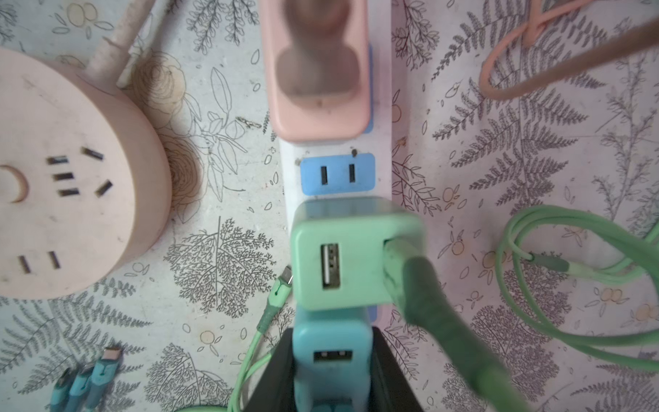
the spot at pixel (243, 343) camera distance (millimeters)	160
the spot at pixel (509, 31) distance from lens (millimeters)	127
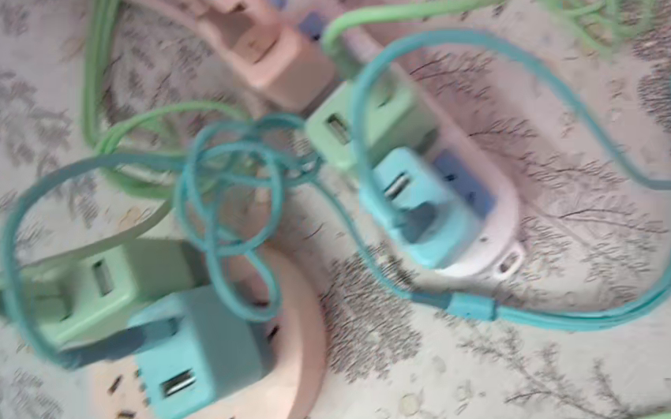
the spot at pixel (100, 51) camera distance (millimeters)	332
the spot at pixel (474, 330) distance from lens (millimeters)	253
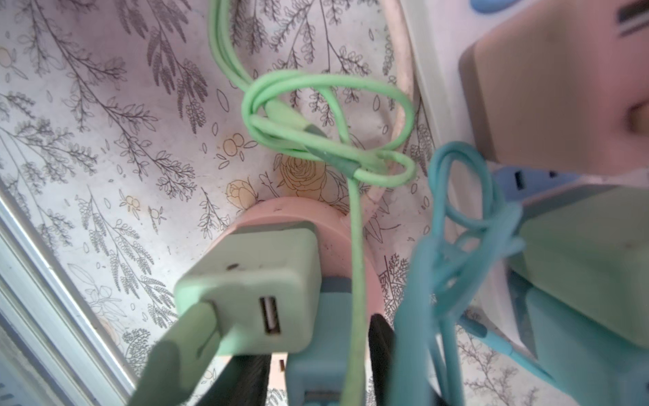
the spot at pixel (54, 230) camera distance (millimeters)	147
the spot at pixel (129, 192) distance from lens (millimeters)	138
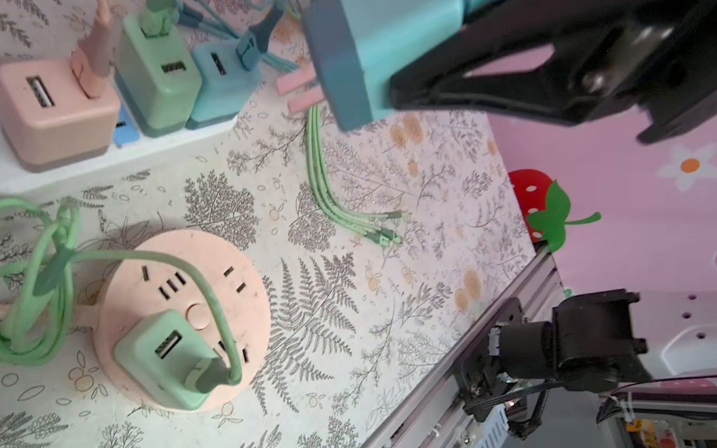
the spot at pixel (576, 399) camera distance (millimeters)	635
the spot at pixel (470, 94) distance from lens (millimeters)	140
